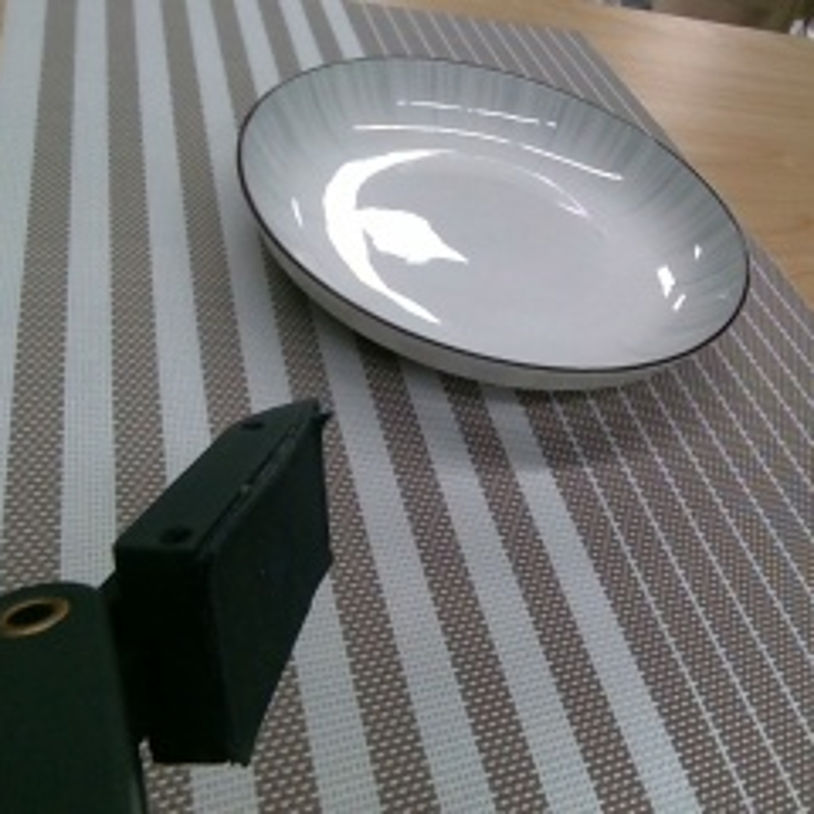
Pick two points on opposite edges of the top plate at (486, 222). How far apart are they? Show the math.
True size ≈ 16.9 cm
Opposite edges: (241, 143), (737, 308)
Size in pixels = sqrt((737 - 241)^2 + (308 - 143)^2) = 523 px
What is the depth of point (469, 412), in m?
0.22
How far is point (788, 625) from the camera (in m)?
0.20
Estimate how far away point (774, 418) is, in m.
0.26
